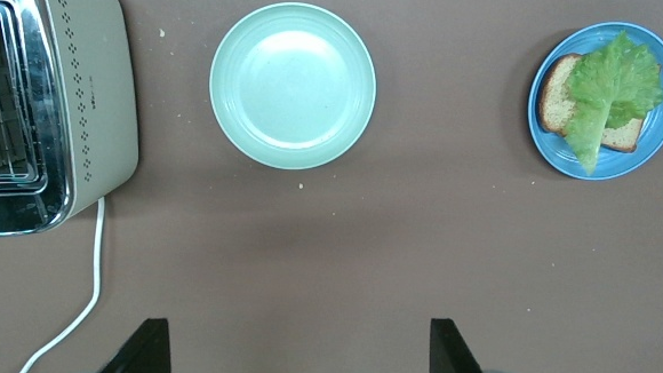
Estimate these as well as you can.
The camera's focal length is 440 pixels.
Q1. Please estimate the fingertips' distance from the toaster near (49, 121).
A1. approximately 320 mm

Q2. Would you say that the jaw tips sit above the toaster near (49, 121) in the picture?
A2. no

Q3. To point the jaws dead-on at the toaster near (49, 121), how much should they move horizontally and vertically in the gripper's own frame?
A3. left by 226 mm, then up by 76 mm

